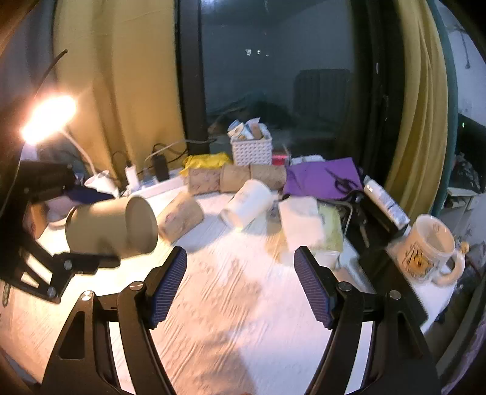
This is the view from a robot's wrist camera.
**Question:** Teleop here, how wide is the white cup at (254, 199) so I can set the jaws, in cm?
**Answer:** 5.5 centimeters.

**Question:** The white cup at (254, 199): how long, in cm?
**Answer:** 10.1 centimeters.

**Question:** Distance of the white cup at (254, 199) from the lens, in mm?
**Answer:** 331 millimeters.

